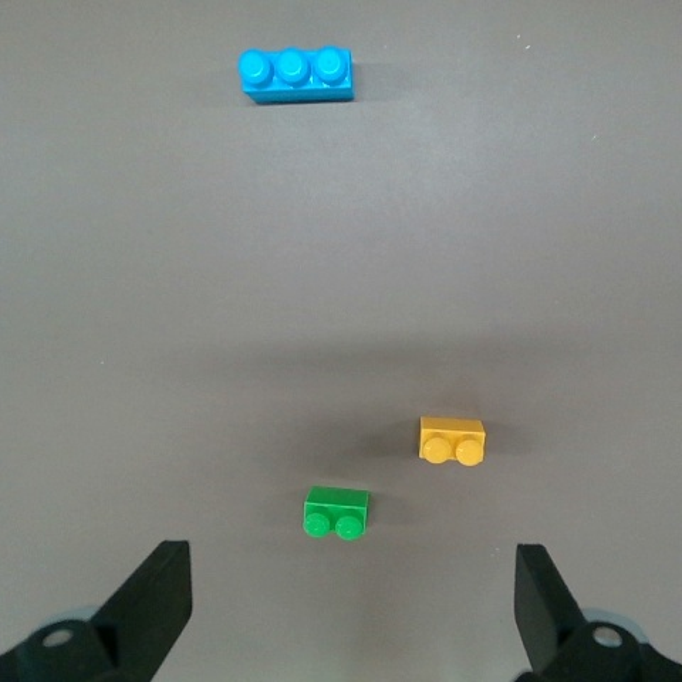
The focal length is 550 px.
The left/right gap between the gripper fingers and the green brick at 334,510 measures 4.7 centimetres left.
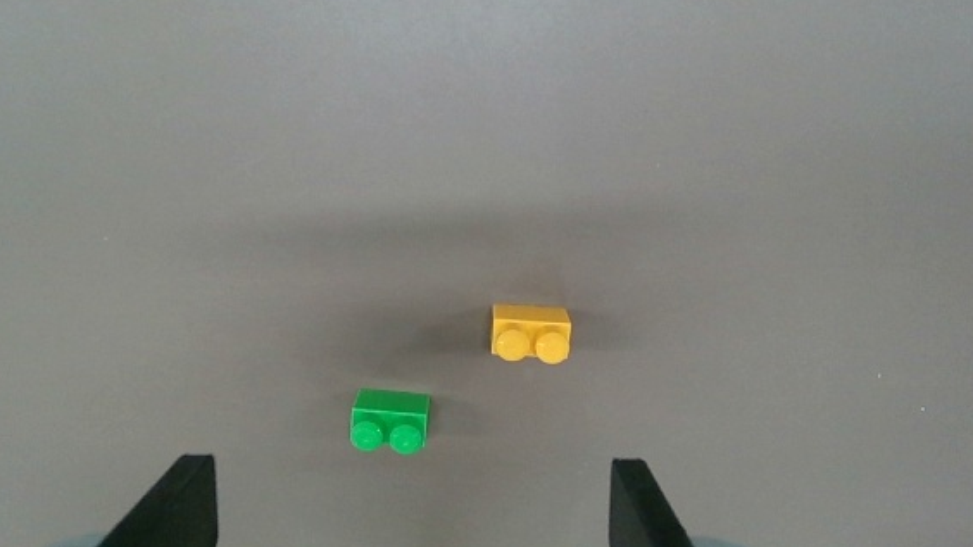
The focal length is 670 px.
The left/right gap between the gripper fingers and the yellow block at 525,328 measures 6.2 centimetres right.
